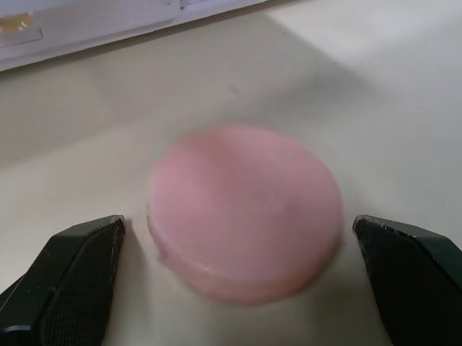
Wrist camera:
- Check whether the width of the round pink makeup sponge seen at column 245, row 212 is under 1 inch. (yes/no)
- No.
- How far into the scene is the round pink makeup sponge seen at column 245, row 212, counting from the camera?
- 3.5 inches.
